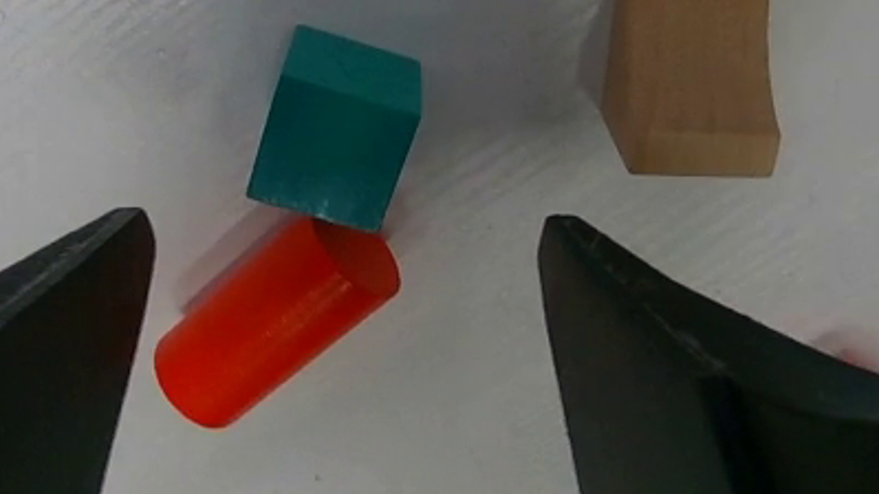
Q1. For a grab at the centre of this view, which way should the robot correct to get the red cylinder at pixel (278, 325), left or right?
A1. Left

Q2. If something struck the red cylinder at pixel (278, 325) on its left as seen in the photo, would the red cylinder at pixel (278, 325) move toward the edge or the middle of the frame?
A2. The middle

